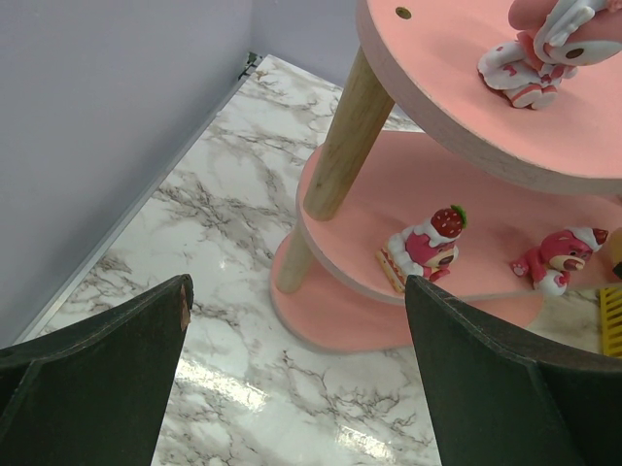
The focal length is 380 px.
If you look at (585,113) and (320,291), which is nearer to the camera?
(585,113)

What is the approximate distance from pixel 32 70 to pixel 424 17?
300 mm

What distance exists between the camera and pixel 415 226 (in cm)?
27.6

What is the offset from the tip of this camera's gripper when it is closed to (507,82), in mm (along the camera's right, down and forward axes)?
(89, -85, 12)

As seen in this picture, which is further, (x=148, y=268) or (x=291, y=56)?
(x=291, y=56)

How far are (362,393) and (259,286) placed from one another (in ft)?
0.586

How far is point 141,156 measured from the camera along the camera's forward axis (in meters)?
0.508

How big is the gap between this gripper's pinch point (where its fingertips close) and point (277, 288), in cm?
30.9

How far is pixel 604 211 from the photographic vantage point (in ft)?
1.315

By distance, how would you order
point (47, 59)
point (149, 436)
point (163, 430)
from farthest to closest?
1. point (163, 430)
2. point (47, 59)
3. point (149, 436)

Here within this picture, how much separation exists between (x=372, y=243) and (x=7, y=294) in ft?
1.203

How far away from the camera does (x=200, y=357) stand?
1.391 ft

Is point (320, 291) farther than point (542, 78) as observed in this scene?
Yes

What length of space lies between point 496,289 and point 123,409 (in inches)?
11.82

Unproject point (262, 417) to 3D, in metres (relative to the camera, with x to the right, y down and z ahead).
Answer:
(-0.055, 0.195, 0.409)

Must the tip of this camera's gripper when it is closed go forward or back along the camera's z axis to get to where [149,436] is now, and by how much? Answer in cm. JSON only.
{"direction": "back", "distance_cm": 3.7}

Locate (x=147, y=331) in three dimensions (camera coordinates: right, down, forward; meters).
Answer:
(-0.049, 0.028, 0.111)

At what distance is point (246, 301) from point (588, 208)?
0.395 m

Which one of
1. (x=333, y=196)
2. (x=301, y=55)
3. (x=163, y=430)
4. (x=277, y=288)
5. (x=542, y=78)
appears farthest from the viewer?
(x=301, y=55)

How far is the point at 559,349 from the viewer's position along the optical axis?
0.078 meters

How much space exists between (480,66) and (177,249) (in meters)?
0.407

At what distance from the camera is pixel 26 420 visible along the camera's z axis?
2.57 inches

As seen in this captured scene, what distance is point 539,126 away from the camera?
0.165 m

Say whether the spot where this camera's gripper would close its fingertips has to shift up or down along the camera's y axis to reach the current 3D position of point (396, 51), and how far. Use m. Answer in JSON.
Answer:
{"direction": "up", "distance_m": 0.099}

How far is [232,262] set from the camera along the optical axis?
487mm

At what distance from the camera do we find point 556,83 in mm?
159

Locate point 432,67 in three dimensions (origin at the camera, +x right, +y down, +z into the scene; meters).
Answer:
(0.052, -0.074, 0.165)
